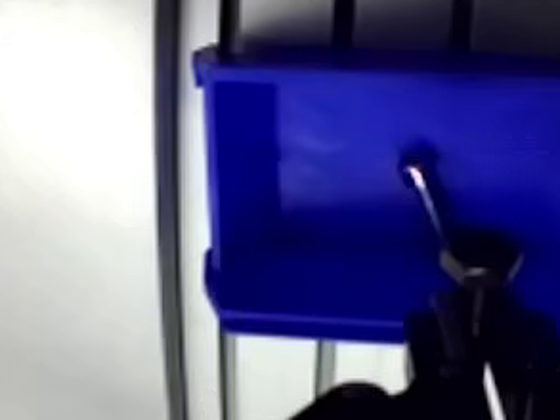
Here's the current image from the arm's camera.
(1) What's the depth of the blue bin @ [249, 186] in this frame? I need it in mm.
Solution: Roughly 318 mm.
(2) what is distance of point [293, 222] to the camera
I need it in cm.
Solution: It's 33.6 cm away.
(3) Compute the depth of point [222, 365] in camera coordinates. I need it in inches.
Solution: 14.8 in.
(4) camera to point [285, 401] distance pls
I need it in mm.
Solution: That's 372 mm.
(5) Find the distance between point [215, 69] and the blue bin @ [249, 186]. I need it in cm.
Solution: Just about 6.8 cm.
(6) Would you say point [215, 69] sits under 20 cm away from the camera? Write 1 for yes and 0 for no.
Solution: 0
